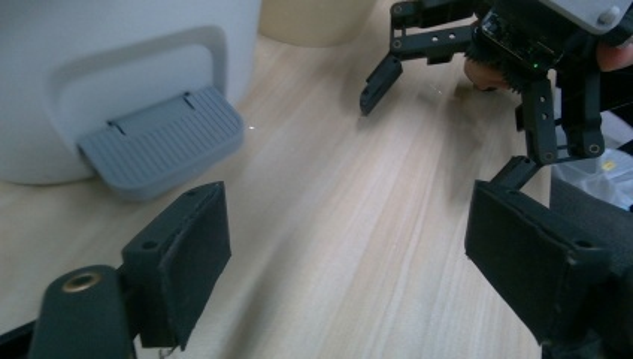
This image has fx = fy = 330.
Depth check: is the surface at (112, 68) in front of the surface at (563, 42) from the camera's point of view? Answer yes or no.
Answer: yes
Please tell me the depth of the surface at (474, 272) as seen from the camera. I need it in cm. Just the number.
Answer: 18.9
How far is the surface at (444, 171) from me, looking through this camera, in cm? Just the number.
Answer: 22.4
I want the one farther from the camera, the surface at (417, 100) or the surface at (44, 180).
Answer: surface at (417, 100)
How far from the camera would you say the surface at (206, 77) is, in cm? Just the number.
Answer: 16.5
